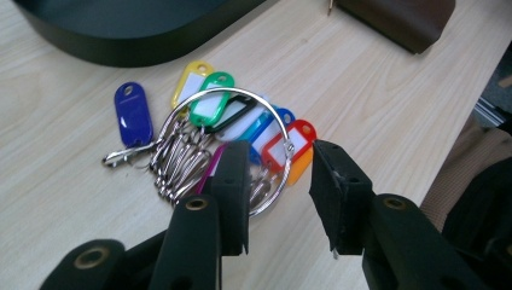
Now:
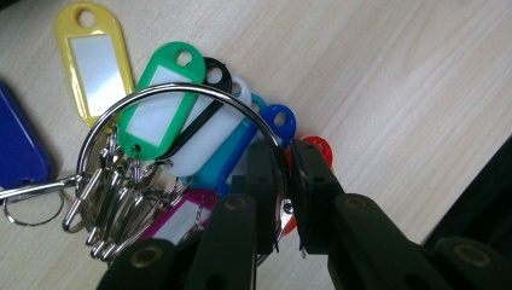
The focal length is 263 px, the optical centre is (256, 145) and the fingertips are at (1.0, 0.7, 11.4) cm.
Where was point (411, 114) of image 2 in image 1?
[372, 141]
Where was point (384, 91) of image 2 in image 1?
[353, 126]
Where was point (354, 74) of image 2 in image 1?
[333, 115]
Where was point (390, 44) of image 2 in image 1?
[352, 103]
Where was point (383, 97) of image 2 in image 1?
[353, 129]
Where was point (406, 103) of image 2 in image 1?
[368, 134]
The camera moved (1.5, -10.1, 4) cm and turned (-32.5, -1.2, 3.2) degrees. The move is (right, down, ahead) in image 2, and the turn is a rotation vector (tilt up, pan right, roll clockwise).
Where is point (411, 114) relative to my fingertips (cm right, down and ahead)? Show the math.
Same point in image 1: (372, 141)
Lens distortion: small
Corrected for the turn = (372, 141) rotated by (32.5, 1.2, -3.2) degrees = (398, -38)
Shift in y = -38 − 114 = -152 px
Pixels from centre = -38 − 145 = -183 px
Depth = (focal length × move down − pixels from centre × move ahead) / shift = (263 × (-10.1) − (-183) × 4) / (-152) = (-2656.3 − (-732)) / (-152) = -1924.3 / (-152) = 12.7 cm
Right of the camera = (x − centre x) × depth / focal length = (411 − 256) × 12.7 / 263 = 7.5 cm
Down from the camera = (y − centre y) × depth / focal length = (114 − 145) × 12.7 / 263 = -1.5 cm
From the fingertips = (right, down, depth) − fingertips = (7.5, -1.5, 12.7) − (1.0, 0.7, 11.4) = (6.5, -2.2, 1.3) cm
Between the fingers? no
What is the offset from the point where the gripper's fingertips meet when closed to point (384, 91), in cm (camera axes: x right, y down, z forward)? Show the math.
Same point in image 1: (353, 126)
Lens distortion: small
Corrected for the turn = (353, 126) rotated by (32.5, 1.2, -3.2) degrees = (378, -60)
Shift in y = -60 − 91 = -151 px
Pixels from centre = -60 − 145 = -205 px
Depth = (focal length × move down − pixels from centre × move ahead) / shift = (263 × (-10.1) − (-205) × 4) / (-151) = (-2656.3 − (-820)) / (-151) = -1836.3 / (-151) = 12.2 cm
Right of the camera = (x − centre x) × depth / focal length = (384 − 256) × 12.2 / 263 = 5.9 cm
Down from the camera = (y − centre y) × depth / focal length = (91 − 145) × 12.2 / 263 = -2.5 cm
From the fingertips = (right, down, depth) − fingertips = (5.9, -2.5, 12.2) − (1.0, 0.7, 11.4) = (4.9, -3.2, 0.8) cm
Between the fingers? no
